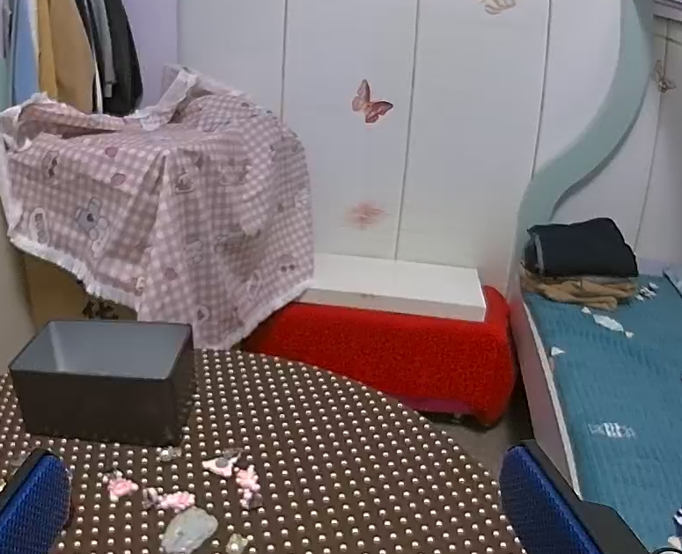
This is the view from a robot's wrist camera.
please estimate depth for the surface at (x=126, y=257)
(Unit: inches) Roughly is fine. ~40 in.
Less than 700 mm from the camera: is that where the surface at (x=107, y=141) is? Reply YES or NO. NO.
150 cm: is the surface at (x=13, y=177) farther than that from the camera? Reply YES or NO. NO.
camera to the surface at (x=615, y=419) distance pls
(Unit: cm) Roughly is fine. ~94 cm.
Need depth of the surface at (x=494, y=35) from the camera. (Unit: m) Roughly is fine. ~1.47 m.
